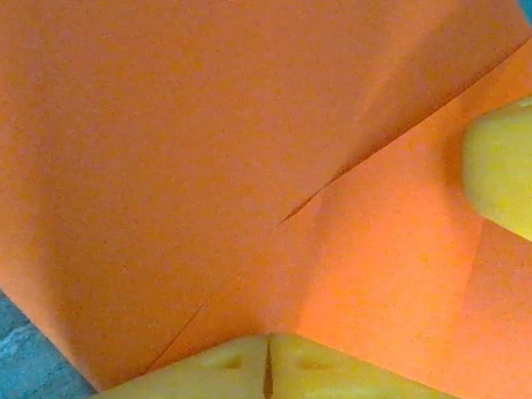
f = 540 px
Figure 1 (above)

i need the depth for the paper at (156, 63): around 7.4 centimeters
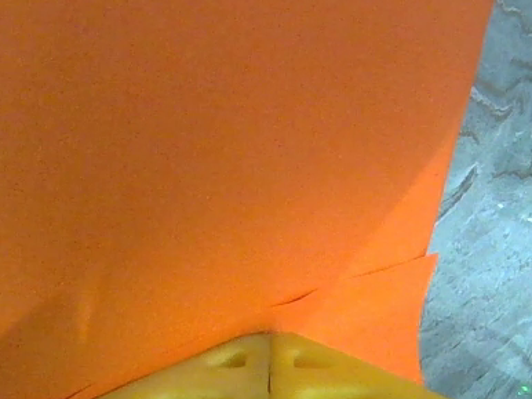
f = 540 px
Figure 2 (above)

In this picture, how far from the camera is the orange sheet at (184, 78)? around 6.2 centimeters
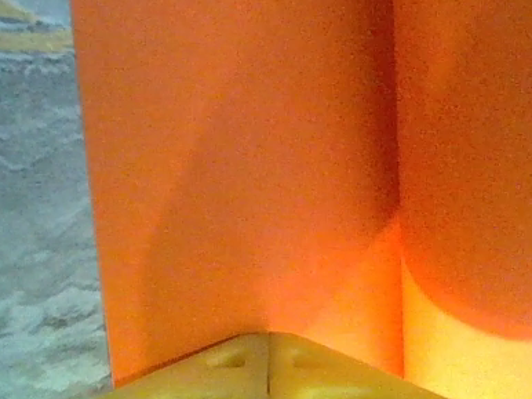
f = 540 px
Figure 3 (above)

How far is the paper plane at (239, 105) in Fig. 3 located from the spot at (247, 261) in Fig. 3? around 2.4 centimeters
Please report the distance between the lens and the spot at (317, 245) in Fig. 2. around 9.5 centimeters
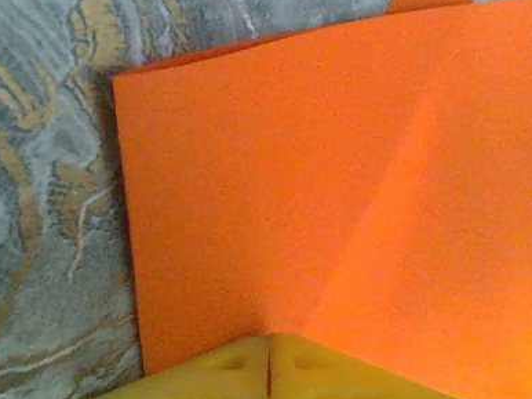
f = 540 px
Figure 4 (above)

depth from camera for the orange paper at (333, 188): around 9.3 centimeters
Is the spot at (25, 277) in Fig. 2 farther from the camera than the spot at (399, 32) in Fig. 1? nope
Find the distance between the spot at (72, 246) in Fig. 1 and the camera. around 7.3 centimeters
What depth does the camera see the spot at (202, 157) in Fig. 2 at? around 6.8 centimeters
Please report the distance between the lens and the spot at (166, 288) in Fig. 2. around 7.3 centimeters
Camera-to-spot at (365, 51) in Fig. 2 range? around 8.5 centimeters
